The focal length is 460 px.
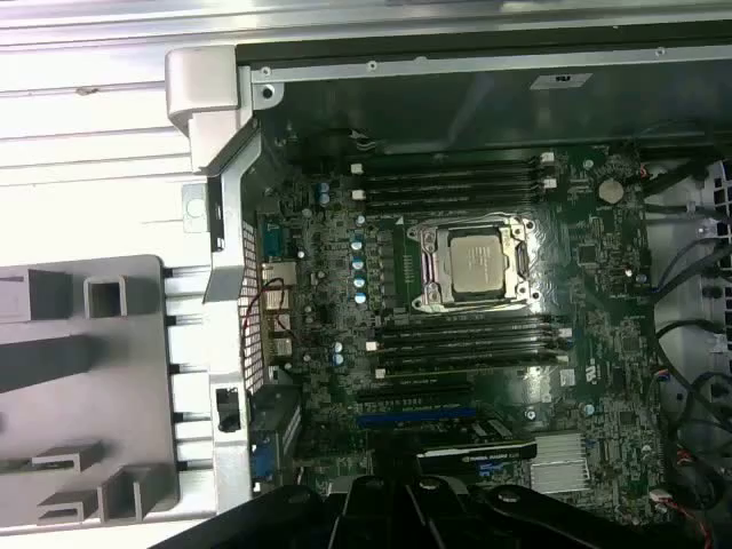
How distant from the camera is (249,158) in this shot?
224mm

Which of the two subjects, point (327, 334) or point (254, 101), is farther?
point (327, 334)

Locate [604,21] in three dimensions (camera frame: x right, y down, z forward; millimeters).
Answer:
(201, -218, 375)

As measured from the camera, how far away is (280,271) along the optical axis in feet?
1.072

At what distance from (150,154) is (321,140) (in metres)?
0.160

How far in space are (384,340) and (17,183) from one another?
33.1 cm

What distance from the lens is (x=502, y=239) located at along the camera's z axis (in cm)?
35.5

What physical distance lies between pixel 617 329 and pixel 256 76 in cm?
32.3

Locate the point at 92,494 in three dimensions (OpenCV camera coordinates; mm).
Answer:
(-212, 166, 348)

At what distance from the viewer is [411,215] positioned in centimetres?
36.0

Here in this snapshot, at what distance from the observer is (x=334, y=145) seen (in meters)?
0.331

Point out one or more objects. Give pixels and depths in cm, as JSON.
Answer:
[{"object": "motherboard", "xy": [480, 310], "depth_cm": 35.6}]

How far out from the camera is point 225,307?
204 mm

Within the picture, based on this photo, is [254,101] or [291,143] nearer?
[254,101]

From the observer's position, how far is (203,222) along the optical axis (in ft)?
0.727

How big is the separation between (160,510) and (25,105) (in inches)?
13.91

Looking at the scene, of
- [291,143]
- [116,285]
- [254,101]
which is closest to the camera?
[254,101]

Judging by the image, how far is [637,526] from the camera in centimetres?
35.5
